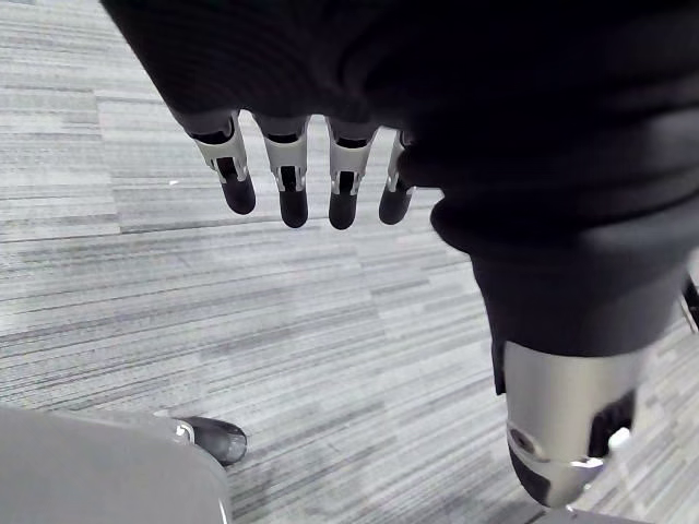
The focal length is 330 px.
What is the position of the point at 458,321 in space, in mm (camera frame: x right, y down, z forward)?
(249, 120, 811)

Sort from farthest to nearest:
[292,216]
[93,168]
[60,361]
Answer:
[93,168], [60,361], [292,216]

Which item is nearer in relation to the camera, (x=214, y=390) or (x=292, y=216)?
(x=292, y=216)

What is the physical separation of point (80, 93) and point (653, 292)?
35.04 inches

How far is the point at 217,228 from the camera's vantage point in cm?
64.4

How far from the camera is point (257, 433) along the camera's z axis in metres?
0.550

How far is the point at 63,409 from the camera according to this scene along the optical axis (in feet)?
1.513

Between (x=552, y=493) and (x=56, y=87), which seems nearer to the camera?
(x=552, y=493)

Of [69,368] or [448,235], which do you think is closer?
[448,235]

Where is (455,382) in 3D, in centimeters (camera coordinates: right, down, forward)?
(22.2, 24.8, 74.3)

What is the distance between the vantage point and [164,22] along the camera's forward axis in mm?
49

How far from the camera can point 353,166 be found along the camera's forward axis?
0.132m

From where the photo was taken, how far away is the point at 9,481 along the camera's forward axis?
12.2cm

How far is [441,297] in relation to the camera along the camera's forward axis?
0.816 m

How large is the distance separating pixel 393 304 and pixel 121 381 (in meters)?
0.515

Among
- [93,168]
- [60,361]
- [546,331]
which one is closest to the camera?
[546,331]

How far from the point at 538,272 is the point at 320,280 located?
0.657 metres

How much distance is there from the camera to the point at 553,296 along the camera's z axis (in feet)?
0.158

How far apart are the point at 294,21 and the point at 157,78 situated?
0.032 meters

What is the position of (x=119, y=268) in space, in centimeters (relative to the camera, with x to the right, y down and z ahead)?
(-39.7, -0.8, 55.2)

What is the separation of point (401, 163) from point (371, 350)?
2.139ft

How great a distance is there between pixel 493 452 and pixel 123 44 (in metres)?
1.194

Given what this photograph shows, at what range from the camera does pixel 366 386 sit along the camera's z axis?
2.144 feet
